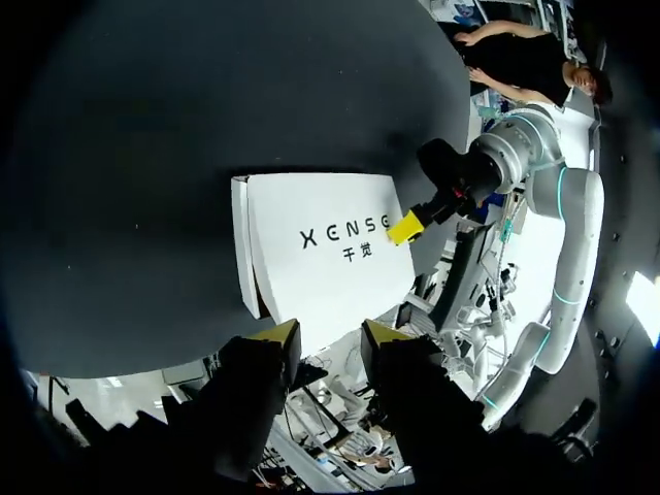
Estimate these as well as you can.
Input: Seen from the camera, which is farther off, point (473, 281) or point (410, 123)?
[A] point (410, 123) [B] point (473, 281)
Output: [B]
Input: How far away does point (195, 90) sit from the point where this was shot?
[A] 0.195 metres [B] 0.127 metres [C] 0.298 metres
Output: [B]
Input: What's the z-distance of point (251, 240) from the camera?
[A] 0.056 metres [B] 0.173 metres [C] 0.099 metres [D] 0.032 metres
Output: [B]
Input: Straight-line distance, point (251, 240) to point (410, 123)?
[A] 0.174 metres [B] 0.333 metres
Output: [B]
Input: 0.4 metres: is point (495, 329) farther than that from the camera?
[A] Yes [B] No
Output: [A]
